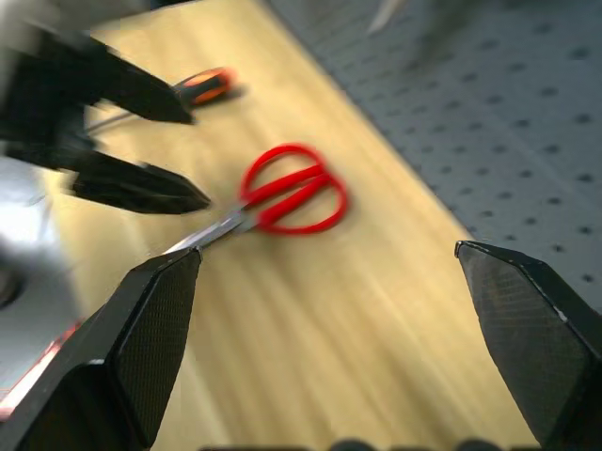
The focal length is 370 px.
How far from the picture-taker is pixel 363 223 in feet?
1.02

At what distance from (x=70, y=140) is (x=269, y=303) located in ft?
0.54

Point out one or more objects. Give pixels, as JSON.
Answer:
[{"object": "orange-and-black screwdriver", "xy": [178, 89]}]

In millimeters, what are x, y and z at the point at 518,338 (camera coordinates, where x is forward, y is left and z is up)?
(77, -47, -24)

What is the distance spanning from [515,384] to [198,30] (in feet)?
1.57

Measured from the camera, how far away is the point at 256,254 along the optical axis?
291mm

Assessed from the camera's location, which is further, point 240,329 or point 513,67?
point 240,329

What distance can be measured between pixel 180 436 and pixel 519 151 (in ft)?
0.92

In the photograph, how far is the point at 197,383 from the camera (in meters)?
0.24

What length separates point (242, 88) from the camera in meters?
0.39

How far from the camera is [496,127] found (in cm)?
24.4

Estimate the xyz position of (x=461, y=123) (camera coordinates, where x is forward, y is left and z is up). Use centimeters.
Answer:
(26.6, -11.9, 7.4)

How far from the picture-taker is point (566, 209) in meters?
0.23

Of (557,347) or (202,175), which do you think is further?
(202,175)

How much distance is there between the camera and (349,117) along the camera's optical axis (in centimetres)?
37.0

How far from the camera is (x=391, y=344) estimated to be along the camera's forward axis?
26.2 centimetres

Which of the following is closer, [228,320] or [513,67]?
[513,67]
